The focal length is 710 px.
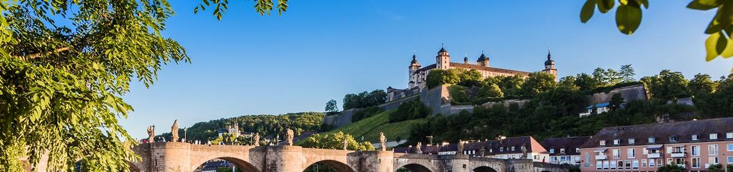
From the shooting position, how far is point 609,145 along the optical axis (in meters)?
68.2

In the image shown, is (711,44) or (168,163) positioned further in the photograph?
(168,163)

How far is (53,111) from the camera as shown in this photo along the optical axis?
1094 centimetres

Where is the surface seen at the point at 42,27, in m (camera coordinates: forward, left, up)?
(14.16, 6.48, 1.17)

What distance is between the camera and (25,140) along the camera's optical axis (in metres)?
11.6

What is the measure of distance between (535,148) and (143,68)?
2770 inches

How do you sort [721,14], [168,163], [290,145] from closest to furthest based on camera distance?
1. [721,14]
2. [168,163]
3. [290,145]

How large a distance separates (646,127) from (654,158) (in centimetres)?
411

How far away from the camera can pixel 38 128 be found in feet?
36.9

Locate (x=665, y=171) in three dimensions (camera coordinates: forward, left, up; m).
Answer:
(59.97, -25.26, -7.18)

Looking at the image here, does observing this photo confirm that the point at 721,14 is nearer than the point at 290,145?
Yes

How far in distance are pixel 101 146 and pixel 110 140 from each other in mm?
183

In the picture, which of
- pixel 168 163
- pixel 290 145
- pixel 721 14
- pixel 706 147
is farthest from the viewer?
pixel 706 147

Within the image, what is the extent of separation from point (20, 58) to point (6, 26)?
10.2 ft

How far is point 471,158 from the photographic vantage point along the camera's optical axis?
64.2 meters

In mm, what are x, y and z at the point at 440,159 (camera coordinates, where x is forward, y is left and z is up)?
(61844, -6477, -6393)

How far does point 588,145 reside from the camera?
2763 inches

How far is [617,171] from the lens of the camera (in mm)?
67000

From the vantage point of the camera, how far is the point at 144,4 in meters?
13.8

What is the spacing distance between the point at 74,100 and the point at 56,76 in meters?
1.00

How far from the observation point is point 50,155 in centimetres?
1144

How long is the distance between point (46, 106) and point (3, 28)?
1.49 meters
